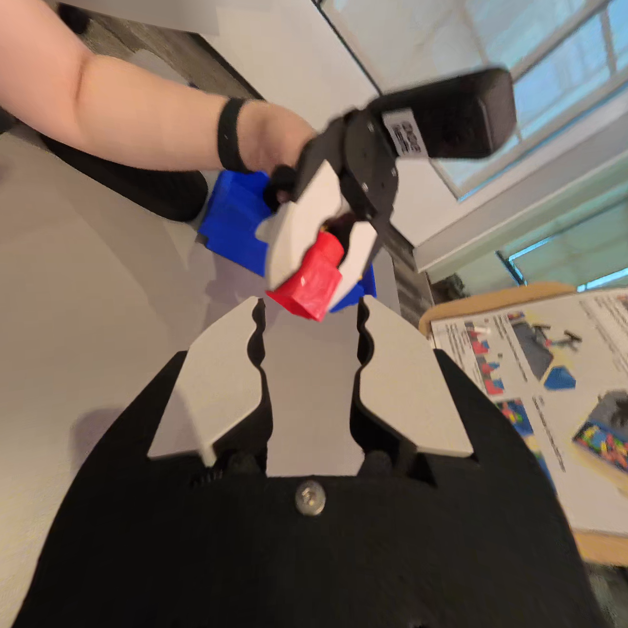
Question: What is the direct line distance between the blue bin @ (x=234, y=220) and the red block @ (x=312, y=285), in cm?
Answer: 22.3 cm

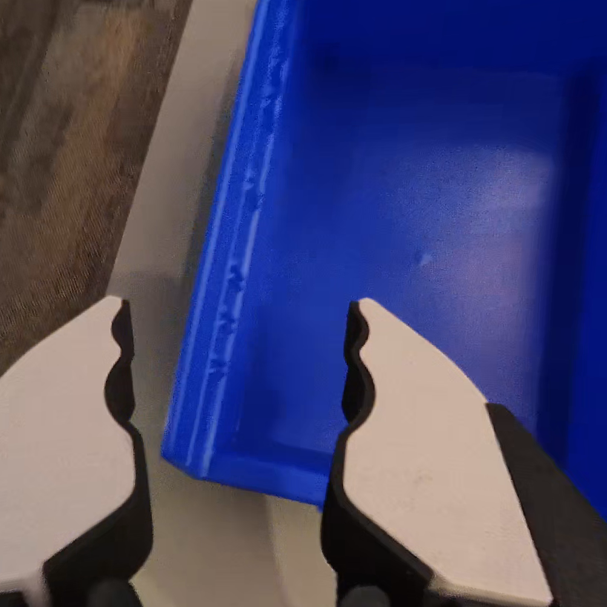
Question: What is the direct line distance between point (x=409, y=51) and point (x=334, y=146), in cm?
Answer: 7.5 cm

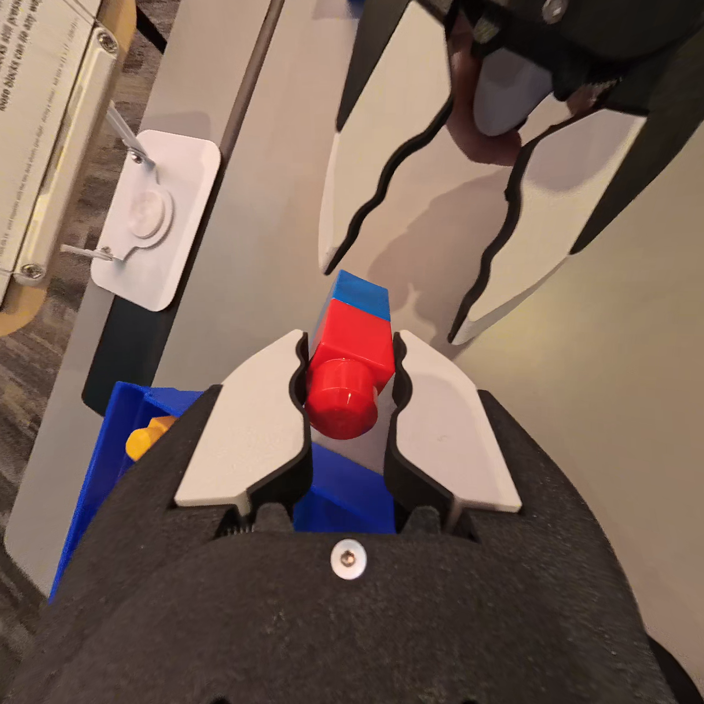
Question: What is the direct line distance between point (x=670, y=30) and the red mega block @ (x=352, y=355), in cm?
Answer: 12.4 cm

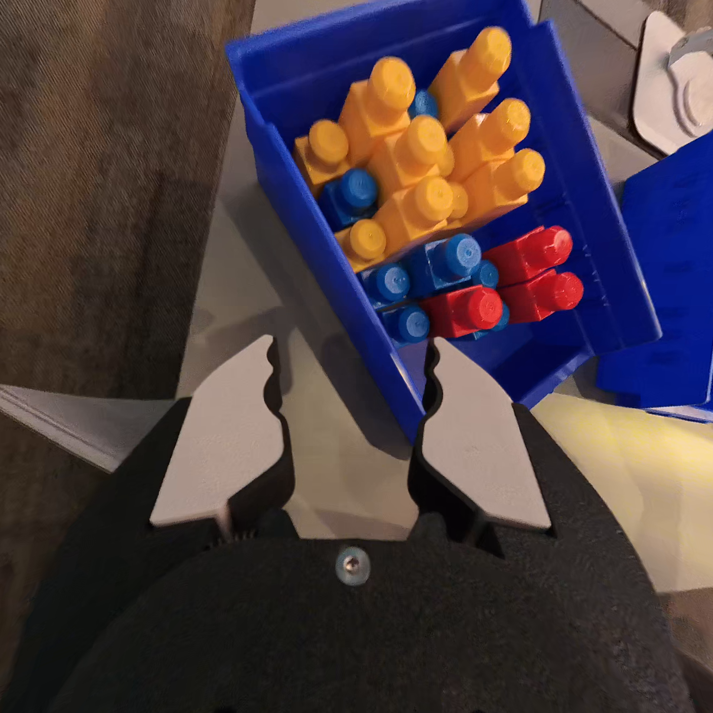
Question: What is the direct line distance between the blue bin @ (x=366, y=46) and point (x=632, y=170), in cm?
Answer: 40.3 cm

